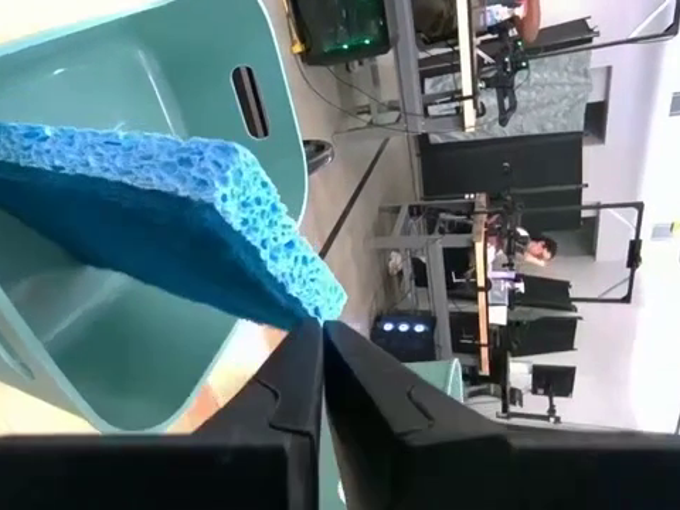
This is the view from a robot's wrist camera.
### Hey, is the hand aimed at the blue sponge at pixel (133,213) to within about 3.7 cm?
a) No b) Yes
a)

### remaining end effector advance to the small teal bin at pixel (153,71)?
a) 18.4 cm b) 11.5 cm
b)

### What would it take, sideways and vertically, for the arm to point at the small teal bin at pixel (153,71)?
a) 6.6 cm to the left; 6.4 cm down b) 6.6 cm to the left; 6.4 cm up c) 6.6 cm to the right; 6.4 cm down d) 6.6 cm to the right; 6.4 cm up
b)

